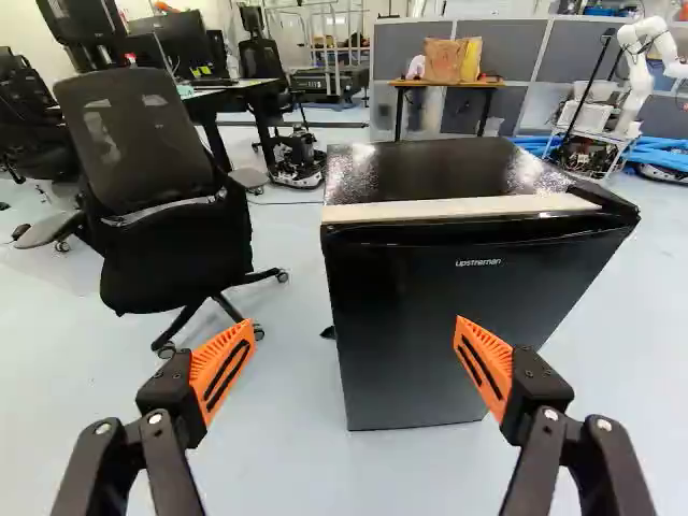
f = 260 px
Question: How far does the camera sit from the floor located at [291, 453]?
Answer: around 0.825 metres

Question: Compare the depth of the pale strip located at [452, 208] and the spot at pixel [345, 148]; which is closer to the camera?
Answer: the pale strip located at [452, 208]

Question: Is the distance from the camera to the spot at pixel [384, 499] greater than the distance to the brown paper bag located at [441, 60]? Write 1 for yes and 0 for no.
Answer: 0

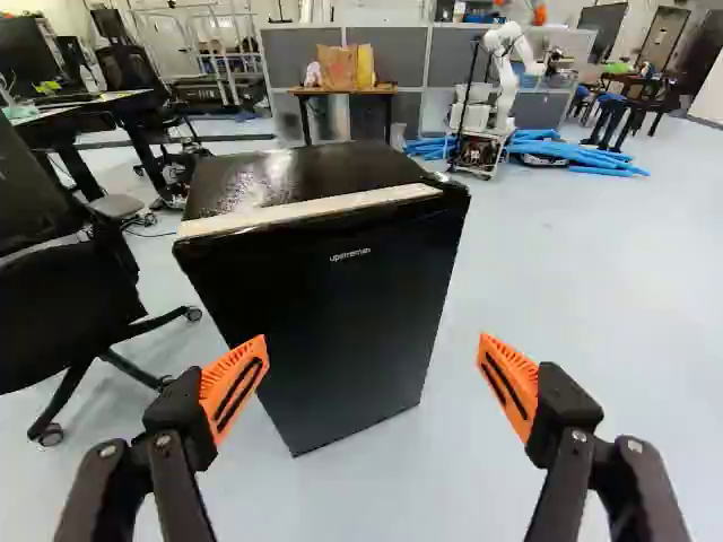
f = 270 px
Question: How far does the camera sit from the spot at pixel [365, 123]?
Answer: around 3.035 metres

Question: Compare the depth of the pale floor located at [565, 295] and the spot at pixel [398, 421]; which is closer to the camera?
Answer: the spot at pixel [398, 421]

Question: Is the distance from the camera to the spot at pixel [635, 340] greater than the distance to the spot at pixel [224, 206]? Write 1 for yes and 0 for no.
Answer: 1

